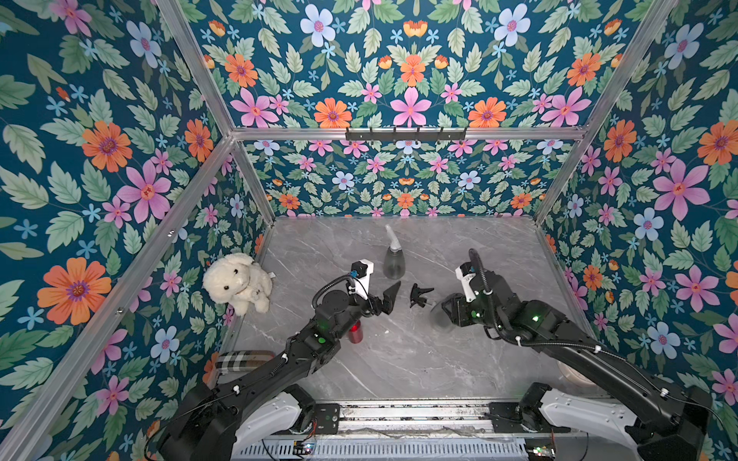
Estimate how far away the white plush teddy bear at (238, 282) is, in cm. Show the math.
Edge pixels: (209, 263), (268, 301)
Actual size ~ 21.6 cm
Size in pixels = sqrt((268 - 209)**2 + (301 - 263)**2) = 70 px
Focal length ~ 280 px
Distance = focal length * actual size / size in pixels = 280 * 21.6 / 70 = 86.4 cm
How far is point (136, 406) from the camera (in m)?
0.631
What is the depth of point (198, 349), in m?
0.828
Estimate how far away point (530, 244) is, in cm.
114.1
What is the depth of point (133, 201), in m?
0.627
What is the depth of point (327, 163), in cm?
105.9
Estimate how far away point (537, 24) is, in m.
0.731
